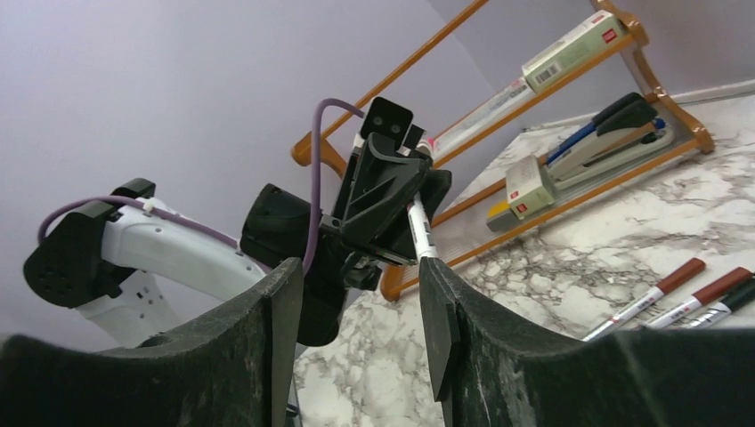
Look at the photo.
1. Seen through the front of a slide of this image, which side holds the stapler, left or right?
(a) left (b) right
b
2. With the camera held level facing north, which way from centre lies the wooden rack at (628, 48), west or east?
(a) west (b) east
b
